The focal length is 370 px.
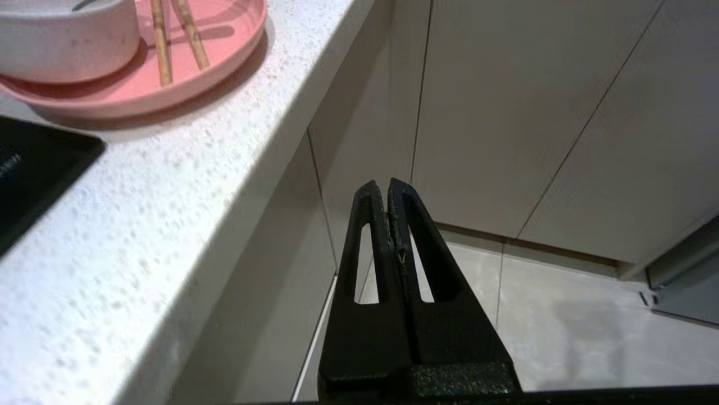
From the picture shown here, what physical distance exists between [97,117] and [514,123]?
0.680 m

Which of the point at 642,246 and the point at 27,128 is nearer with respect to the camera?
the point at 27,128

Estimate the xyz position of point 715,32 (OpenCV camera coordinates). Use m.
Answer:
(0.485, -0.238, 0.490)

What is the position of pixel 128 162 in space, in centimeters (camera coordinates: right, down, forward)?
(-15.1, -3.0, 23.7)

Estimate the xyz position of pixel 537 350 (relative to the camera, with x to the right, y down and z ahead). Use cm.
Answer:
(47.7, 37.7, 95.8)

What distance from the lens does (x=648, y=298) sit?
100.3 centimetres

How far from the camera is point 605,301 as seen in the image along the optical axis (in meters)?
1.008

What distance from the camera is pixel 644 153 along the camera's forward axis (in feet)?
2.225

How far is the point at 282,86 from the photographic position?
0.910 ft

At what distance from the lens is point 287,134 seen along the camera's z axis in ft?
0.899

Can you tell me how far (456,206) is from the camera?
991 millimetres

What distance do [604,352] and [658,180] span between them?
49.0 centimetres

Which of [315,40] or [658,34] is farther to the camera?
[658,34]

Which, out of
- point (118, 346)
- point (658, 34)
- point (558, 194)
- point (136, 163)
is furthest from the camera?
point (558, 194)

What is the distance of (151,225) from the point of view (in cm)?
20.9

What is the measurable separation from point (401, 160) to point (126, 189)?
0.718 metres

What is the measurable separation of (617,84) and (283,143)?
591 mm

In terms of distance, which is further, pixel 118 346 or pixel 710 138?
pixel 710 138

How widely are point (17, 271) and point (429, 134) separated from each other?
0.720 metres

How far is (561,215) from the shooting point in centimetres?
89.8

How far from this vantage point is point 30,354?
17.0 cm

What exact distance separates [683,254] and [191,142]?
1095 millimetres

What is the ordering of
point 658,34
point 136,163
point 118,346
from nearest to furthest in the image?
point 118,346 → point 136,163 → point 658,34
